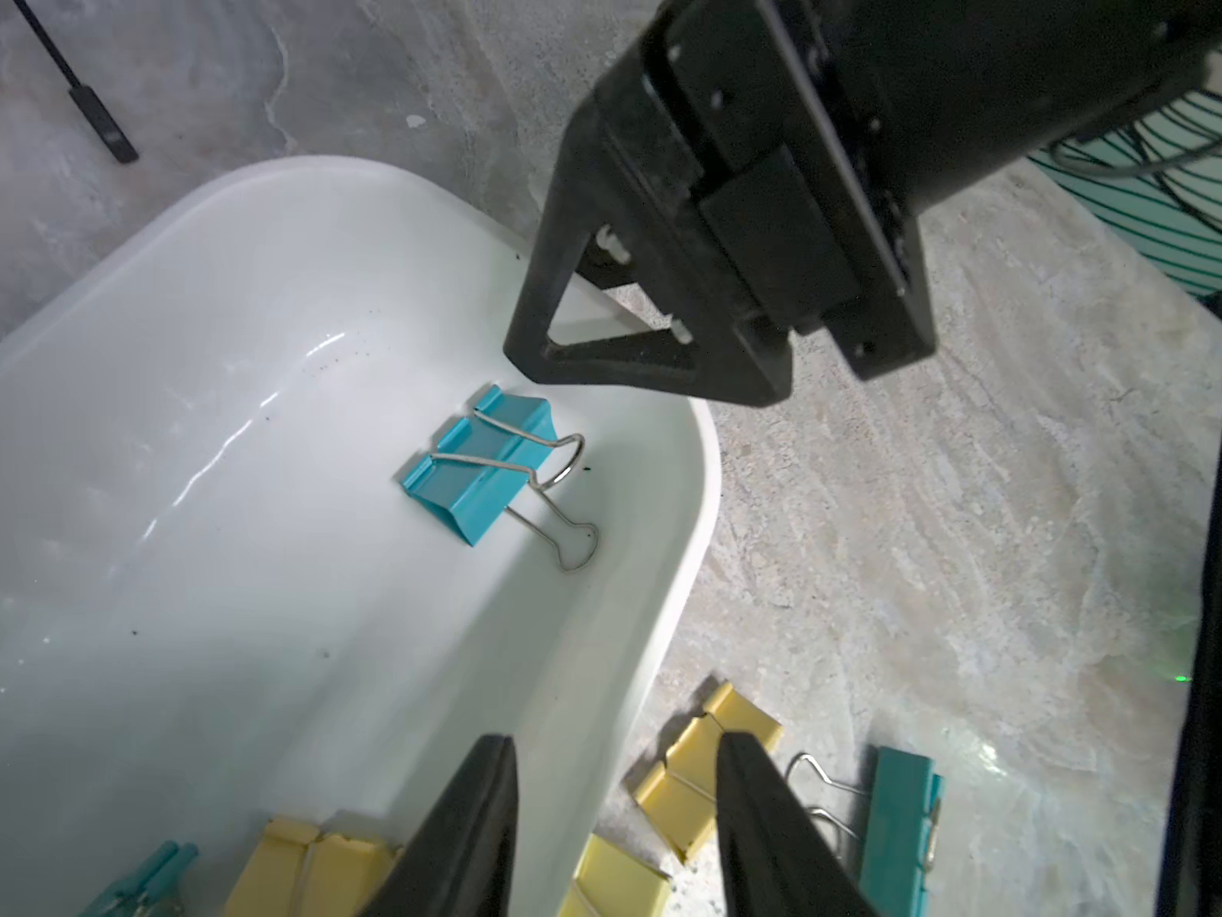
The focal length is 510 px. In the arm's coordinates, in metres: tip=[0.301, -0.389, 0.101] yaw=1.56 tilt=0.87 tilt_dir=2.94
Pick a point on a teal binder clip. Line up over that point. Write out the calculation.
Teal binder clip: pixel (489, 453)
Spot straight below the gripper: (590, 745)
Gap right in the image ≈ -0.030 m
Gap up in the image ≈ 0.084 m
Image right, in the arm's axes = (cos(yaw), sin(yaw)) = (cos(1.56), sin(1.56)) = (0.011, 1.000)
Image up, in the arm's axes = (-sin(yaw), cos(yaw)) = (-1.000, 0.011)
Move = gap right × image right + gap up × image up = -0.030 × (0.011, 1.000) + 0.084 × (-1.000, 0.011) = (-0.084, -0.029) m
Target = tip + move = (0.301, -0.389) + (-0.084, -0.029) = (0.217, -0.418) m
Length of the move = √((-0.084)² + (-0.029)²) = 0.089 m
Lined up before the move (within 0.02 m)? 0.089 ≥ 0.02, so no
